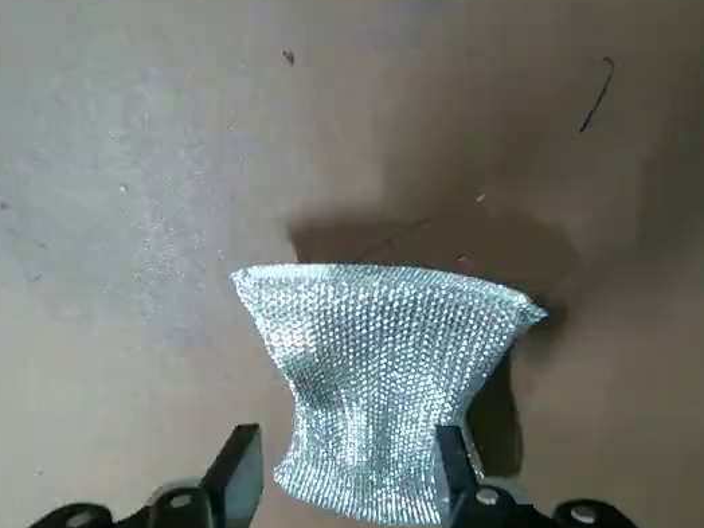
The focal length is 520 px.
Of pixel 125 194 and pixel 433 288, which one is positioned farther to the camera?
pixel 125 194

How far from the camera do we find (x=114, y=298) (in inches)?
7.59

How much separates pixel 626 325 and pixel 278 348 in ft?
0.371

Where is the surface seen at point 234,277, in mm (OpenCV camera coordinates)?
(-40, 5, 180)

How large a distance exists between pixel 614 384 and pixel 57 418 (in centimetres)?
22.6

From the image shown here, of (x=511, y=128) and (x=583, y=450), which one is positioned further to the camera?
(x=583, y=450)

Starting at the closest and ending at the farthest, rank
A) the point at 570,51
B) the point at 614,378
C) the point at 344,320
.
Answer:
the point at 570,51
the point at 344,320
the point at 614,378

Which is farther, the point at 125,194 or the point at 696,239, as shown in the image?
the point at 125,194

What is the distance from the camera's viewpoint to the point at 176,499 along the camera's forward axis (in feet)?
0.350

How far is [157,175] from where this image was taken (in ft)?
0.546

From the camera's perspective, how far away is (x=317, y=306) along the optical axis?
15.3cm

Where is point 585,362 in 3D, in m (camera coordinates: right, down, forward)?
(0.080, 0.034, 0.175)

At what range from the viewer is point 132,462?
0.235 metres

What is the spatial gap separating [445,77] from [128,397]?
17.4 cm

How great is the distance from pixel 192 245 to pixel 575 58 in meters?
0.129

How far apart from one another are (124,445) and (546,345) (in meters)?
0.182

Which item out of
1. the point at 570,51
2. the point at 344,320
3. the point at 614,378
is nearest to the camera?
the point at 570,51

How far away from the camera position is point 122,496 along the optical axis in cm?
24.7

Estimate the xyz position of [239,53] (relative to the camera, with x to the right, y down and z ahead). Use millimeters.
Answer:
(-31, -58, 144)

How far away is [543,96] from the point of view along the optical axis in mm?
137

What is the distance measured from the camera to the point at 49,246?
0.186 metres

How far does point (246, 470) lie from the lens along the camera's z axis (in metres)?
0.132
